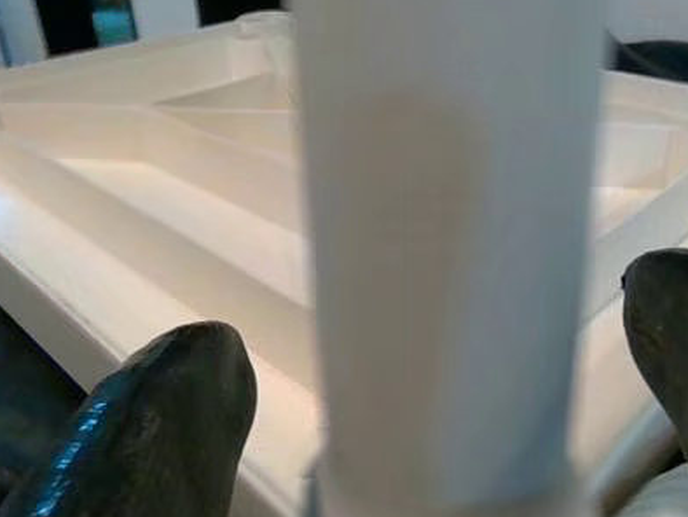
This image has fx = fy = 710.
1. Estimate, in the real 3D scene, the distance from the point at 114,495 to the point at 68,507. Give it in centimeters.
About 0.4 centimeters.
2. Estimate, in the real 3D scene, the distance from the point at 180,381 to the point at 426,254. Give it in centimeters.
About 3.2 centimeters.
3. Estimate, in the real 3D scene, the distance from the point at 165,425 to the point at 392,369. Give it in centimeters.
About 2.5 centimeters.
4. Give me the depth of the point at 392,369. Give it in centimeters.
About 7.8 centimeters.
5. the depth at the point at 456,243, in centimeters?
About 7.0 centimeters.
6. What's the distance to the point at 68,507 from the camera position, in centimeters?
About 6.4 centimeters.
